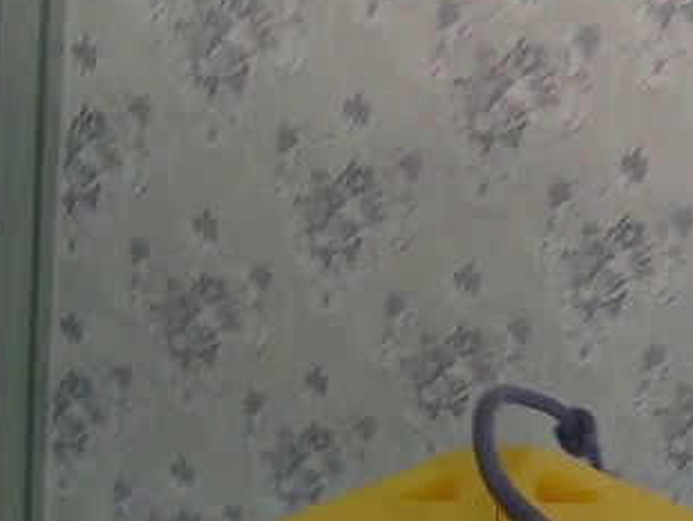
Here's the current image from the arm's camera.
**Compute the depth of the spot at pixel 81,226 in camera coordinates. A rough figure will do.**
0.41 metres.

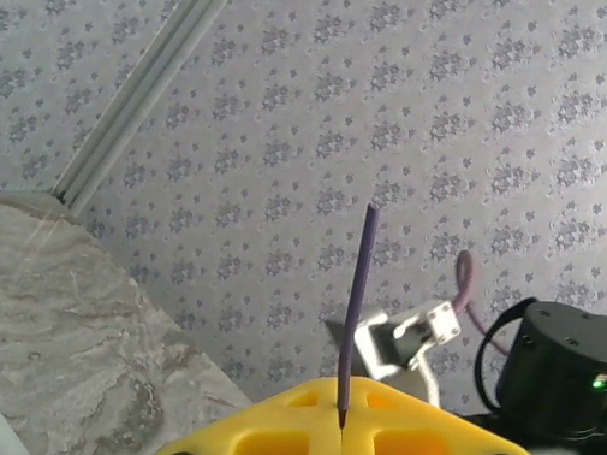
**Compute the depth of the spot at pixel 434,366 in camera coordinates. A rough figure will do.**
0.69 metres.

